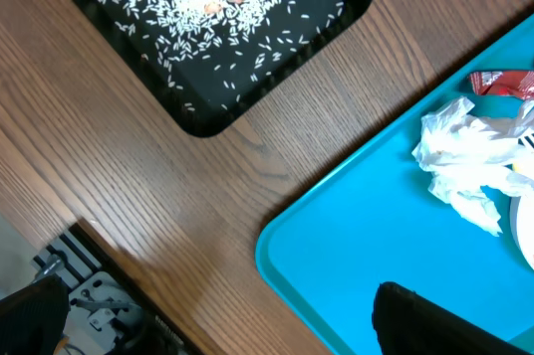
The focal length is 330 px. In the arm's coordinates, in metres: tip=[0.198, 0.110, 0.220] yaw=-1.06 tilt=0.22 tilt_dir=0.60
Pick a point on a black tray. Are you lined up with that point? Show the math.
Black tray: pixel (187, 86)
Going straight down, the gripper lands at: (225, 158)
Error right in the image ≈ -0.035 m
Error up in the image ≈ 0.068 m
Image right, in the arm's axes = (cos(yaw), sin(yaw)) = (cos(-1.06), sin(-1.06)) = (0.489, -0.872)
Image up, in the arm's axes = (-sin(yaw), cos(yaw)) = (0.872, 0.489)
Move = error right · image right + error up · image up = -0.035 · (0.489, -0.872) + 0.068 · (0.872, 0.489) = (0.042, 0.064) m
Goal = tip + move = (0.198, 0.110) + (0.042, 0.064) = (0.240, 0.174) m
Distance to move = √(0.042² + 0.064²) = 0.077 m
Lined up (within 0.02 m)? 0.077 ≥ 0.02, so no
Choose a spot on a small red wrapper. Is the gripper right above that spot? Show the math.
Small red wrapper: pixel (515, 84)
Going straight down, the gripper lands at: (225, 158)
Error right in the image ≈ 0.250 m
Error up in the image ≈ 0.073 m
Image right, in the arm's axes = (cos(yaw), sin(yaw)) = (cos(-1.06), sin(-1.06)) = (0.489, -0.872)
Image up, in the arm's axes = (-sin(yaw), cos(yaw)) = (0.872, 0.489)
Move = error right · image right + error up · image up = 0.250 · (0.489, -0.872) + 0.073 · (0.872, 0.489) = (0.186, -0.182) m
Goal = tip + move = (0.198, 0.110) + (0.186, -0.182) = (0.384, -0.072) m
Distance to move = √(0.186² + (-0.182)²) = 0.260 m
Lined up (within 0.02 m)? 0.260 ≥ 0.02, so no
